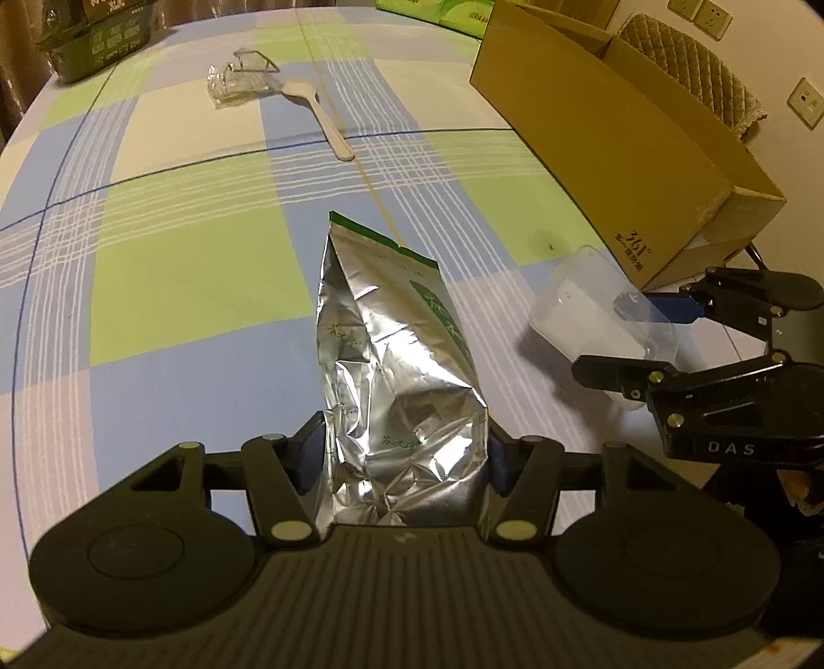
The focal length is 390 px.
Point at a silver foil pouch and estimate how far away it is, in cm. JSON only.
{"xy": [396, 360], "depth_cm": 13.9}
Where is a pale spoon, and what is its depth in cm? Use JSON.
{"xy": [322, 116], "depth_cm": 30.9}
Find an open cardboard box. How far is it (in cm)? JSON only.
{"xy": [608, 138], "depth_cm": 26.2}
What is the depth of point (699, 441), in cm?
11.1
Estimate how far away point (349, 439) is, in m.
0.136
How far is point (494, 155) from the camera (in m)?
0.338
